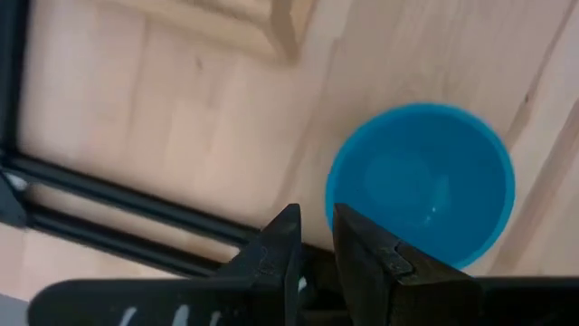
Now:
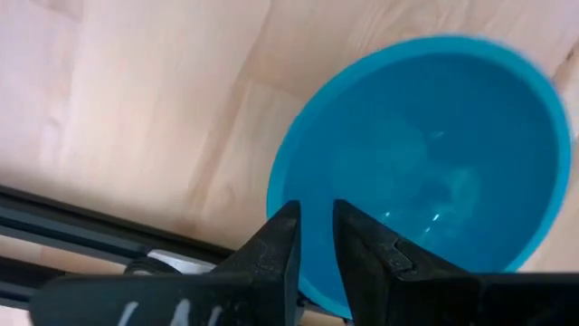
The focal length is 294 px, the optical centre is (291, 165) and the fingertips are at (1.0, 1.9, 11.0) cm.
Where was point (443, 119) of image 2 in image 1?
[433, 150]
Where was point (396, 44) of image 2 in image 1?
[400, 107]
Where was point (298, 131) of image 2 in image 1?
[343, 158]
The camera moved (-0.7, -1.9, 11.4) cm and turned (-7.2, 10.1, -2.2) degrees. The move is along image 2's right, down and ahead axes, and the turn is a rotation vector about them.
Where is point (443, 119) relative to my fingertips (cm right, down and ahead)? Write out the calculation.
Match in image 1: (433, 150)
Lens distortion: small
Without the rotation = (433, 150) rotated by (7.2, -10.1, 2.2) degrees = (376, 119)
Disparity in x = 376 − 443 = -67 px
Pixels from centre = 376 − 291 = 85 px
Depth = (focal length × move right − pixels from centre × move ahead) / disparity = (294 × (-0.7) − 85 × 11.4) / (-67) = (-205.8 − 969) / (-67) = -1174.8 / (-67) = 17.5 cm
Right of the camera = (x − centre x) × depth / focal length = (443 − 291) × 17.5 / 294 = 9.0 cm
Down from the camera = (y − centre y) × depth / focal length = (119 − 165) × 17.5 / 294 = -2.7 cm
From the fingertips = (right, down, depth) − fingertips = (9.0, -2.7, 17.5) − (1.0, 1.9, 11.0) = (8.0, -4.6, 6.5) cm
Between the fingers? no
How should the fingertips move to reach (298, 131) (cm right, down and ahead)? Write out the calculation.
Match in image 1: (343, 158)
Lens distortion: small, but there's too little parallax to triangulate reliably
Depth ≈ 12.5 cm
Right of the camera = (x − centre x) × depth / focal length = (298 − 291) × 12.5 / 294 = 0.3 cm
Down from the camera = (y − centre y) × depth / focal length = (131 − 165) × 12.5 / 294 = -1.4 cm
From the fingertips = (right, down, depth) − fingertips = (0.3, -1.4, 12.5) − (1.0, 1.9, 11.0) = (-0.7, -3.3, 1.5) cm
Between the fingers? no
